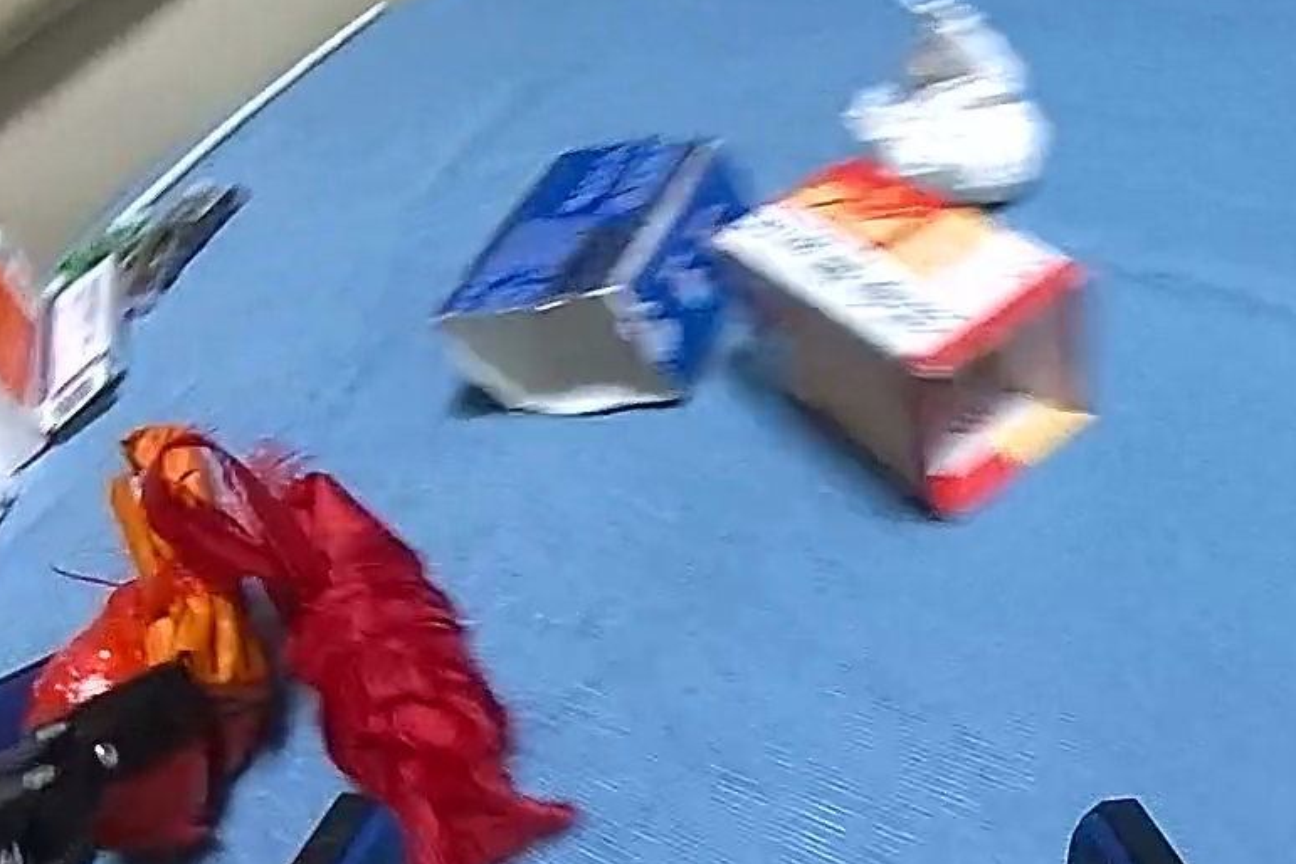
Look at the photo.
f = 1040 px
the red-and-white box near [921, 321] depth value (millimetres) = 215
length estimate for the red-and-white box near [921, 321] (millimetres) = 94
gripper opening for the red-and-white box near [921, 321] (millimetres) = 63
